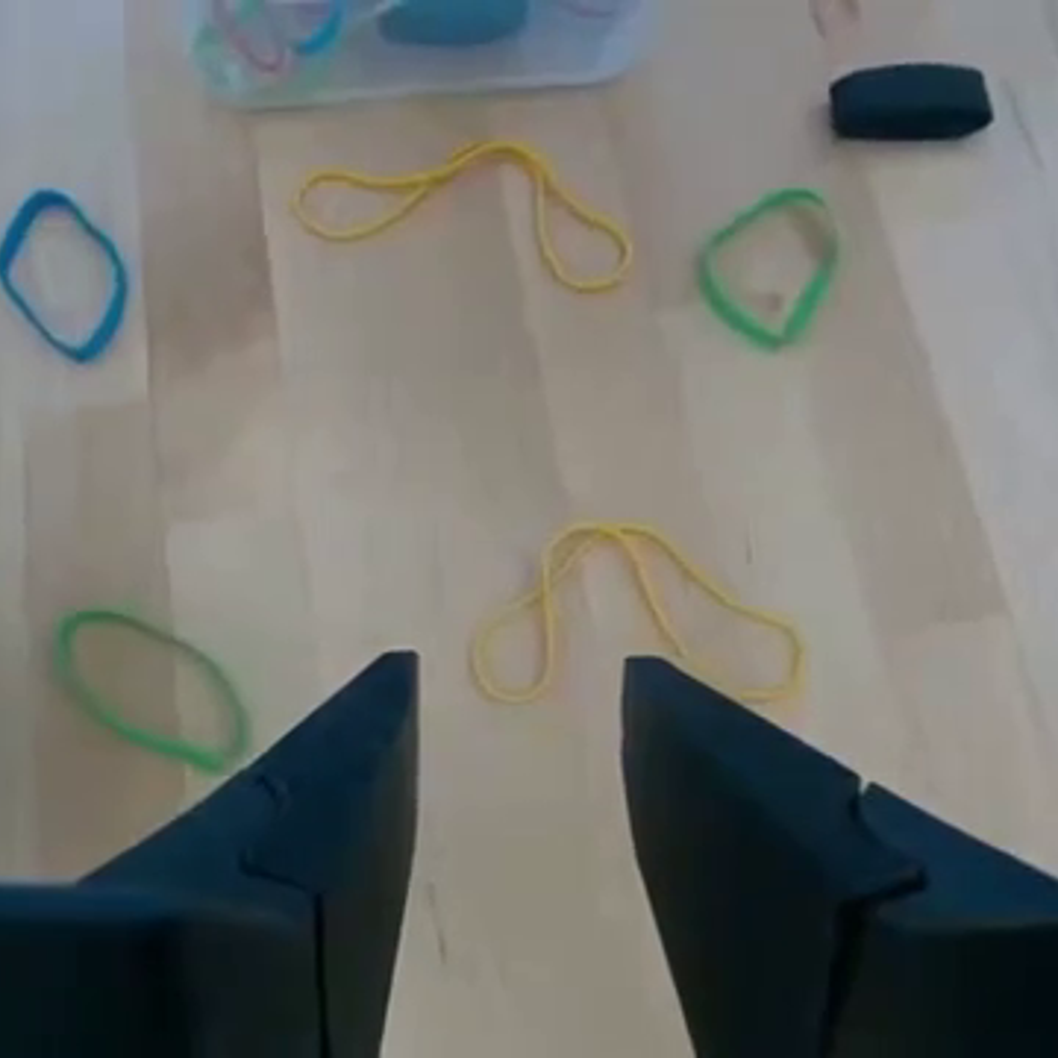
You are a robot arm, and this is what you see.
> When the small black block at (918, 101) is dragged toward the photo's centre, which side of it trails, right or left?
right
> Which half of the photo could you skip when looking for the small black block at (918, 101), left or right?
left
